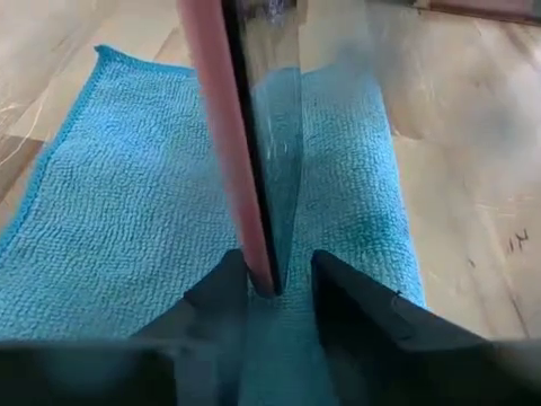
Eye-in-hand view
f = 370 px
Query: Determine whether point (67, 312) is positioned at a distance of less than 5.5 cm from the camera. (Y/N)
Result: N
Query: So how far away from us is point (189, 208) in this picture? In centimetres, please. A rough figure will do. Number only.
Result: 15
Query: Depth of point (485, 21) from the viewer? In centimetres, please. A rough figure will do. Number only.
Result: 31
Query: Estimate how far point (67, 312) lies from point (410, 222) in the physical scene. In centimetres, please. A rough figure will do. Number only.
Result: 14
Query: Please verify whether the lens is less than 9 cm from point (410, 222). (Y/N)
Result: N
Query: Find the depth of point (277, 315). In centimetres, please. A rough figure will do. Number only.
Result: 11
